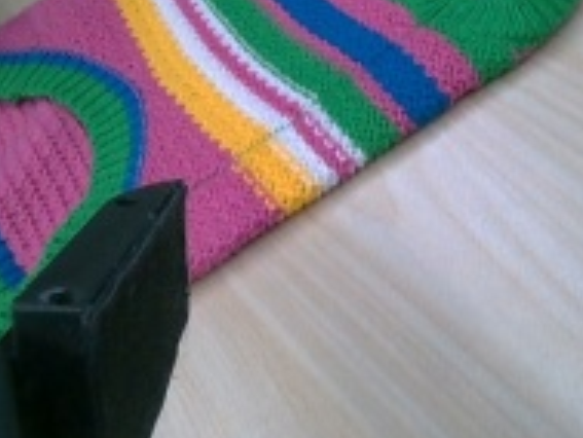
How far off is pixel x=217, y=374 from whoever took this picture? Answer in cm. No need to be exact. around 20 cm
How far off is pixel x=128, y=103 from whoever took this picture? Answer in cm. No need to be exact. around 25 cm
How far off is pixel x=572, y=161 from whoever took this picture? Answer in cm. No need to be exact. around 20 cm
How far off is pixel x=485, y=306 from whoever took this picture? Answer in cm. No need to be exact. around 19 cm
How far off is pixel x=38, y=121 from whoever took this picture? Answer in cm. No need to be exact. around 25 cm
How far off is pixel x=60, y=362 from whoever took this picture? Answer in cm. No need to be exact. around 7 cm
